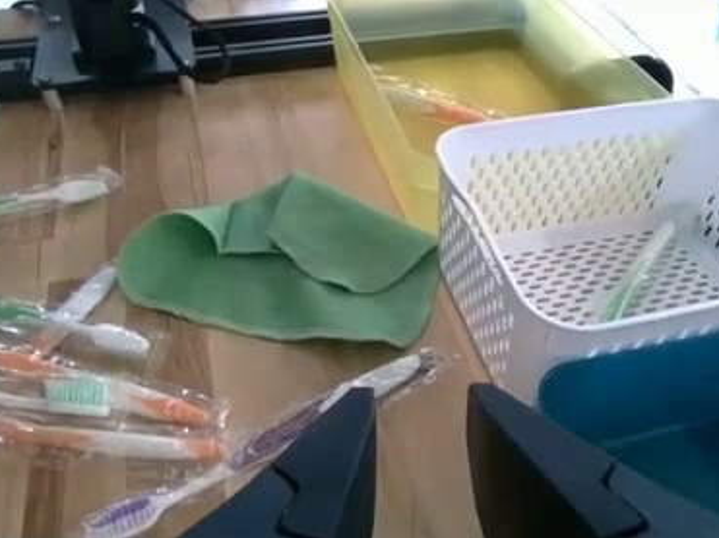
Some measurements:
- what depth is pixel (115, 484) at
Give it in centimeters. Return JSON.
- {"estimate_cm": 28.0}
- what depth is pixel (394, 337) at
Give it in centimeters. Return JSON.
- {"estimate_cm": 33.9}
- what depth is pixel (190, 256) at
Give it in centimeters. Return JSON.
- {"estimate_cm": 37.6}
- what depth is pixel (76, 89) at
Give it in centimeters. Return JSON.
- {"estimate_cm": 50.9}
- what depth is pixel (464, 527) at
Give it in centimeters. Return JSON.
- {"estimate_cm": 26.8}
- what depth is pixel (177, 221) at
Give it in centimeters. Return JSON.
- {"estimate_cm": 36.8}
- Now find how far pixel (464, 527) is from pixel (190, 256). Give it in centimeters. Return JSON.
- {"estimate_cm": 21.7}
